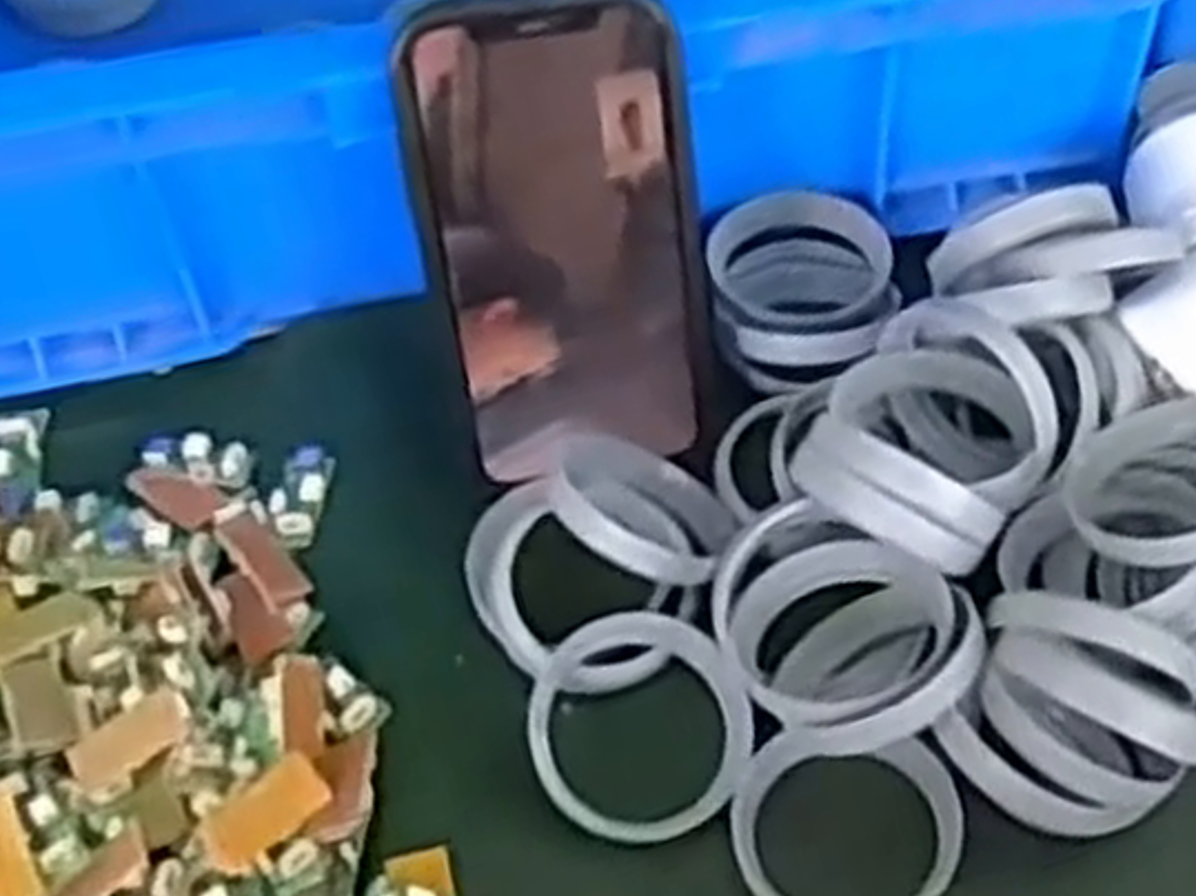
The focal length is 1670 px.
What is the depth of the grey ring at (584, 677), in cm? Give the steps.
Edges: (640, 611), (640, 846)
Physical size ≈ 6.2 cm
Size in the image = 846 − 611 = 235 px
Distance = focal length × physical size ÷ size in the image = 1670 × 6.2 ÷ 235 = 44.1 cm
